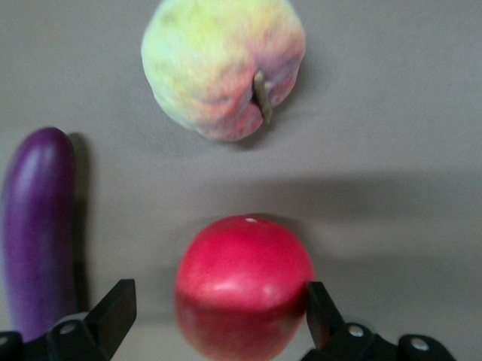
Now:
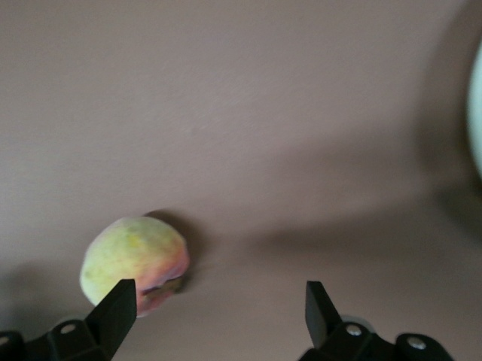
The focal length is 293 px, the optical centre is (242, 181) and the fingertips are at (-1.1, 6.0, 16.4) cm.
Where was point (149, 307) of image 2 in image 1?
[236, 123]
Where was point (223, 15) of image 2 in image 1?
out of view
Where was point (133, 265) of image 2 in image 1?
[259, 8]
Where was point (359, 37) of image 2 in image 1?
out of view
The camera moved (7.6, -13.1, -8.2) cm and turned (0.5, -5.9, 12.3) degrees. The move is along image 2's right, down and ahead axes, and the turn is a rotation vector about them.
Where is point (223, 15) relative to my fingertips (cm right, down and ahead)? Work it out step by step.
Same point in image 1: out of view, so can't triangulate
Depth ≈ 22.2 cm
Right of the camera ≈ -1.5 cm
Down from the camera ≈ -12.8 cm
From the fingertips = (right, down, depth) − fingertips = (-1.5, -12.8, 22.2) − (-1.1, 6.0, 16.4) = (-0.4, -18.8, 5.8) cm
Between the fingers? no
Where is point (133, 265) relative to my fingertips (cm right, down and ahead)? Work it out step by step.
Same point in image 1: (259, 8)
Lens distortion: small
Without the rotation = (259, 8) rotated by (-0.5, 5.9, -12.3) degrees = (252, 8)
Parallax in y = 8 − 265 = -257 px
Pixels from centre = 8 − 181 = -173 px
Depth = (focal length × move down − pixels from centre × move ahead) / parallax = (293 × (-13.1) − (-173) × (-8.2)) / (-257) = (-3838.3 − 1418.6) / (-257) = -5256.9 / (-257) = 20.5 cm
Right of the camera = (x − centre x) × depth / focal length = (133 − 242) × 20.5 / 293 = -7.6 cm
Down from the camera = (y − centre y) × depth / focal length = (265 − 181) × 20.5 / 293 = 5.9 cm
From the fingertips = (right, down, depth) − fingertips = (-7.6, 5.9, 20.5) − (-1.1, 6.0, 16.4) = (-6.5, -0.1, 4.1) cm
Between the fingers? no
